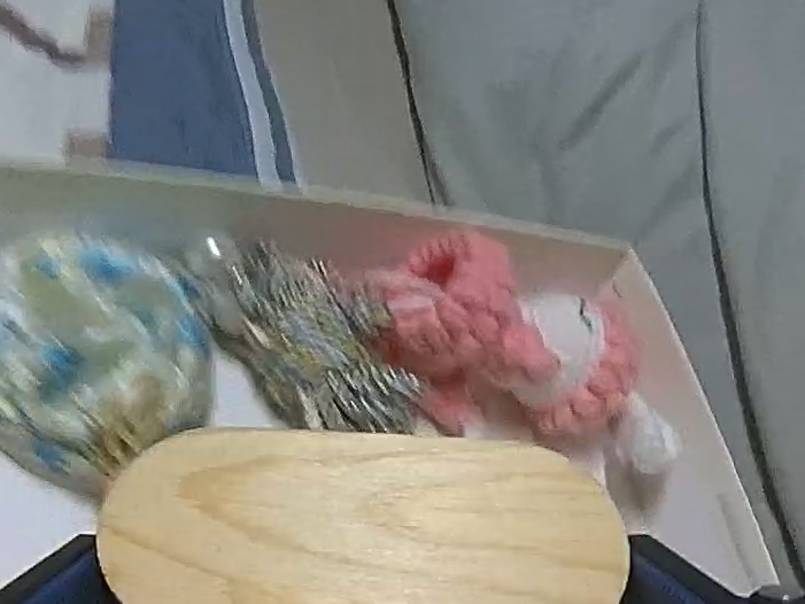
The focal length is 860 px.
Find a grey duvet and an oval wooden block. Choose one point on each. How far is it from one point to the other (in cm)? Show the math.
Grey duvet: pixel (701, 20), depth ≈ 40.4 cm
Oval wooden block: pixel (318, 564), depth ≈ 12.7 cm
Offset across the image ≈ 27.6 cm
Depth offset = 40.4 - 12.7 = 27.7 cm
Distance = √(offset across the image² + depth offset²) = √(27.6² + 27.7²) = 39.1 cm
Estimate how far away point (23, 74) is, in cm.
33.1
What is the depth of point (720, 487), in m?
0.29
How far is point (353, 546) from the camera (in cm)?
13.0
